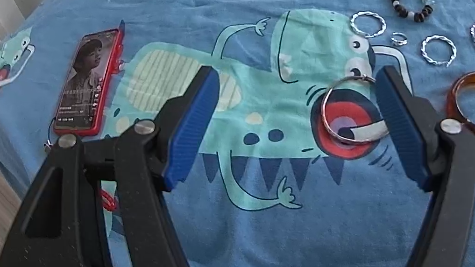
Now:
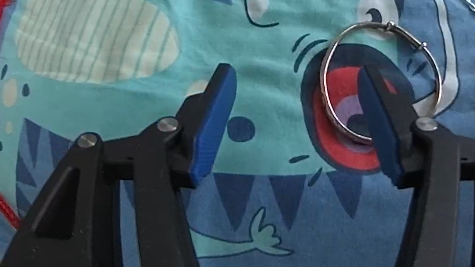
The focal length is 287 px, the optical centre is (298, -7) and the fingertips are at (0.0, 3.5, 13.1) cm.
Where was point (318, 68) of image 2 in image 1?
[320, 103]
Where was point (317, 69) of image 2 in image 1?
[320, 103]
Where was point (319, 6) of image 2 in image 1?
[321, 70]
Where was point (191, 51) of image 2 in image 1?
[249, 97]
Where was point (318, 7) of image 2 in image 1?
[321, 70]
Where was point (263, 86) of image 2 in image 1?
[288, 113]
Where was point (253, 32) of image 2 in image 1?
[283, 86]
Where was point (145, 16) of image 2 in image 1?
[221, 79]
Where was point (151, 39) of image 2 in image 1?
[225, 92]
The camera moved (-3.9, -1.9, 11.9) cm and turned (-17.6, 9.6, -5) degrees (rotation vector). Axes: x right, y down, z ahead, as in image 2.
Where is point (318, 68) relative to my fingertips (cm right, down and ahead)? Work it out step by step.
In image 1: (320, 103)
Lens distortion: too large to triangulate
Depth ≈ 14.5 cm
Right of the camera = (x - centre x) * depth / focal length = (318 - 298) * 14.5 / 287 = 1.0 cm
Down from the camera = (y - centre y) * depth / focal length = (68 - (-7)) * 14.5 / 287 = 3.8 cm
Offset = (right, down, depth) - fingertips = (1.0, 3.8, 14.5) - (0.0, 3.5, 13.1) = (1.0, 0.3, 1.4) cm
Between the fingers? maybe
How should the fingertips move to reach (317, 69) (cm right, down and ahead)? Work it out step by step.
In image 1: (320, 103)
Lens distortion: too large to triangulate
Depth ≈ 14.5 cm
Right of the camera = (x - centre x) * depth / focal length = (317 - 298) * 14.5 / 287 = 1.0 cm
Down from the camera = (y - centre y) * depth / focal length = (69 - (-7)) * 14.5 / 287 = 3.8 cm
Offset = (right, down, depth) - fingertips = (1.0, 3.8, 14.5) - (0.0, 3.5, 13.1) = (1.0, 0.3, 1.4) cm
Between the fingers? maybe
